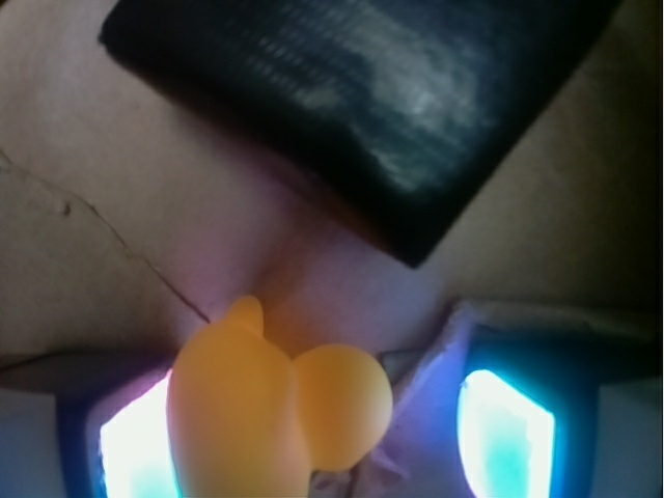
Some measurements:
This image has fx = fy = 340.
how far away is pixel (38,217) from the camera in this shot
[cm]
5.3
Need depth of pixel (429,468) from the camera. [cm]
6.3
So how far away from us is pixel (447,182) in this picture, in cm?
3.0
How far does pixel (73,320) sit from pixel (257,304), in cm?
3.2
